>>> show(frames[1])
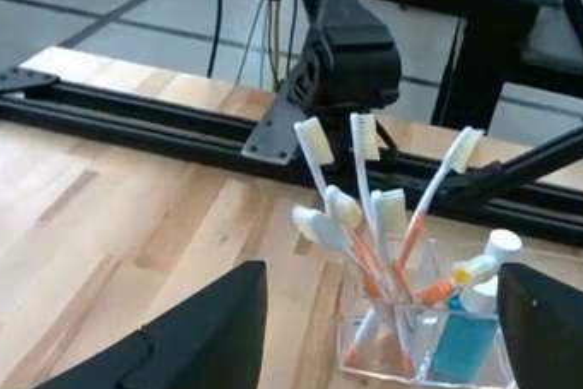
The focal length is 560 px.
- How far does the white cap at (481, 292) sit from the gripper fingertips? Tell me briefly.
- About 0.244 m from the white cap at (481, 292).
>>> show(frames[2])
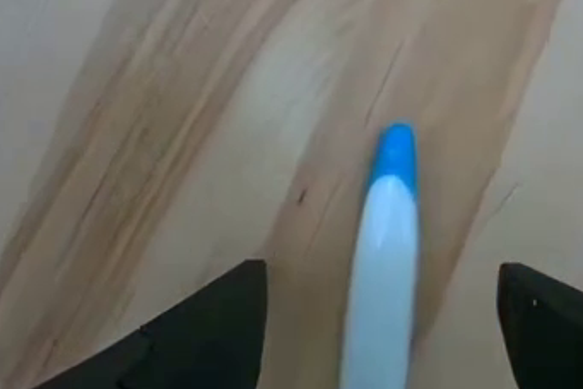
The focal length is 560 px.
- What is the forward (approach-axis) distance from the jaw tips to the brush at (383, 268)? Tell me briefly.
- Around 0.006 m forward.
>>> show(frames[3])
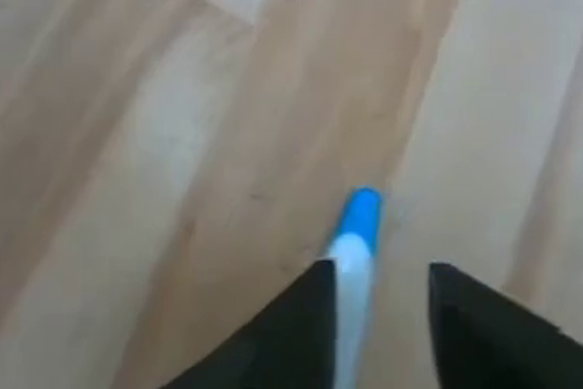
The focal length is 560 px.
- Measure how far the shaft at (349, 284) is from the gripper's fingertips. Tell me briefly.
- Around 0.016 m, I'd say.
